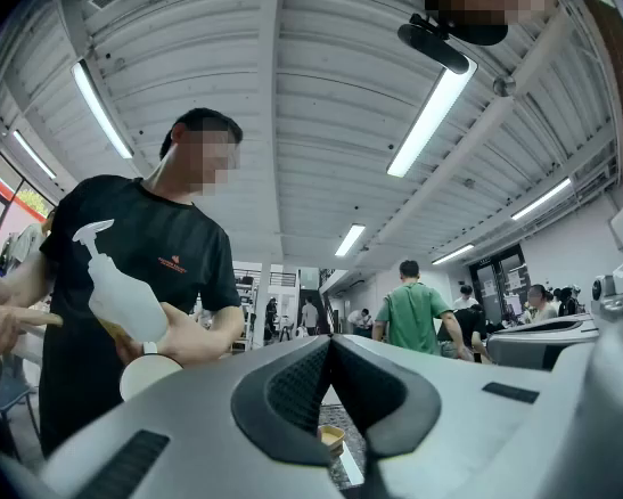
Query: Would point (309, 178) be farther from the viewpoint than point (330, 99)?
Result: Yes.
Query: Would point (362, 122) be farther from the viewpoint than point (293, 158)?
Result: No.
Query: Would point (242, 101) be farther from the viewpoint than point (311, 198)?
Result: No.
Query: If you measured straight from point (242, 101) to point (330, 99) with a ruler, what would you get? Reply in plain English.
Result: Close to 2.7 ft.
